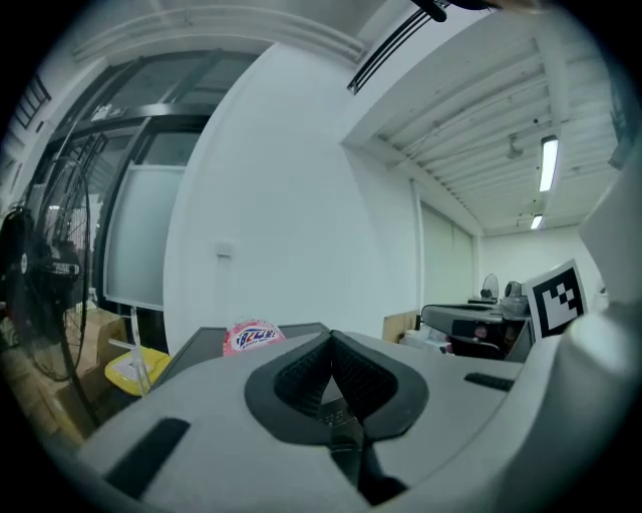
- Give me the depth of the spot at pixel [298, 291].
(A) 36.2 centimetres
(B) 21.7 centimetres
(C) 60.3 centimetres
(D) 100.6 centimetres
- D
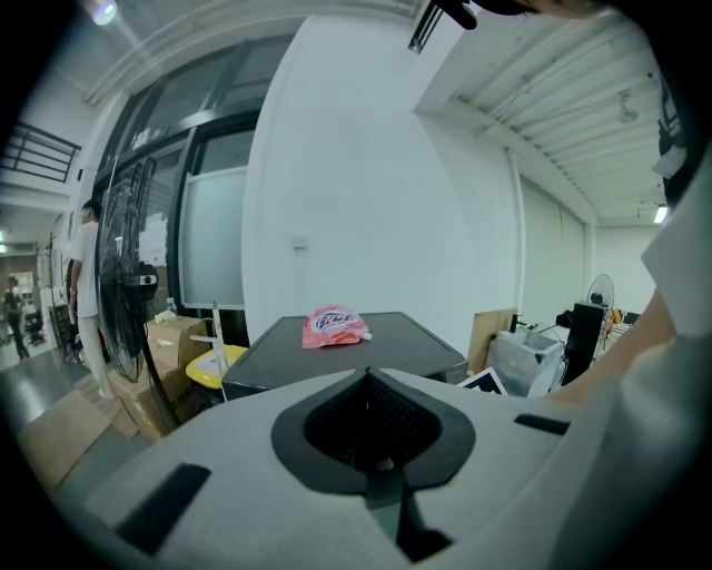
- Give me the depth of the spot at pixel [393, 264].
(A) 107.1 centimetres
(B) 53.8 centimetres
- A
